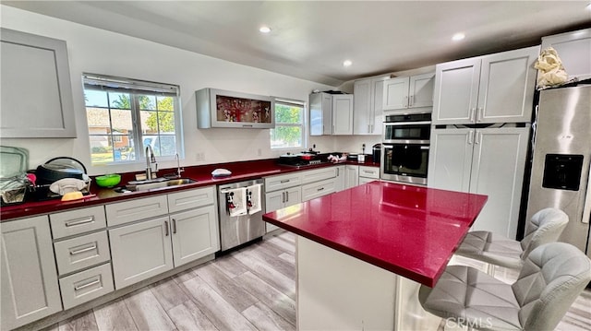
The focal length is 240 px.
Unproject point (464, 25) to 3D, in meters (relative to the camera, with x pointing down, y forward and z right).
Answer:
(-1.33, 2.25, 1.61)

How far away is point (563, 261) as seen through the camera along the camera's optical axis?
0.91 meters

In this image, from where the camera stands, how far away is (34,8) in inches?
73.3

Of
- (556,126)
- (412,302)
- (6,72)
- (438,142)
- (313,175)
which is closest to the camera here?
(412,302)

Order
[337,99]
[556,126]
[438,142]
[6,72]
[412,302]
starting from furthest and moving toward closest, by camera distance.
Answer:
[337,99]
[438,142]
[556,126]
[6,72]
[412,302]

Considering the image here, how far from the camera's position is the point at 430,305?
3.47 ft

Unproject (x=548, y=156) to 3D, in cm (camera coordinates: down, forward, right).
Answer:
(-8, 216, 230)

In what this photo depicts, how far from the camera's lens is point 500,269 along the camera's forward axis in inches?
92.7

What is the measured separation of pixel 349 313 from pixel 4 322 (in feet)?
7.25

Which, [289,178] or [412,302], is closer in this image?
[412,302]

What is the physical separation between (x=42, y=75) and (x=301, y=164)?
9.22ft

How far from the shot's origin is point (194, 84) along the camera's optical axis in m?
2.88

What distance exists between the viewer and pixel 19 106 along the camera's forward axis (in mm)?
1744

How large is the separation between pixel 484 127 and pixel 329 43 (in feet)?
6.53

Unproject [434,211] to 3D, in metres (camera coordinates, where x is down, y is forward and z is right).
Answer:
(0.28, 1.42, 0.83)

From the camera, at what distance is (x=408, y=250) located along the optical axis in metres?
0.93

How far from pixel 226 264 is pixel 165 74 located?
2.19m

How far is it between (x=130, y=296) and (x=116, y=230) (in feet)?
2.00

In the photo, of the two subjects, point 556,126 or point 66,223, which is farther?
point 556,126

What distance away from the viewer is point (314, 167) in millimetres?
3592

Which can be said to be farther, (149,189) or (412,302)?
(149,189)

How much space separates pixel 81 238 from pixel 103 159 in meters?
0.90

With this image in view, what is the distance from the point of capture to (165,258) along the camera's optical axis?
86.6 inches
